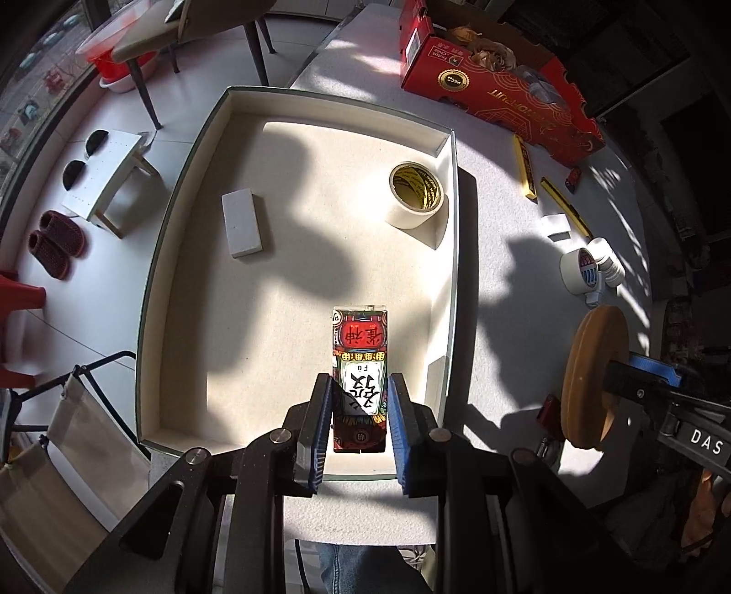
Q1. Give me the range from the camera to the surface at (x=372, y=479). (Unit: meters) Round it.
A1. 0.17

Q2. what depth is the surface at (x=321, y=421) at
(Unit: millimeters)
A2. 89

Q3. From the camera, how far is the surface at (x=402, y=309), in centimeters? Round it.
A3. 21

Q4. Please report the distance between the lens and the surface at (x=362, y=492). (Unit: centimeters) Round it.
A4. 19

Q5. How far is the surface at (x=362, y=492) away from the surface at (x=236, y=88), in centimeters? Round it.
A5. 36

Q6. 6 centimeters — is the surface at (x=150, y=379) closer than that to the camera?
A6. no

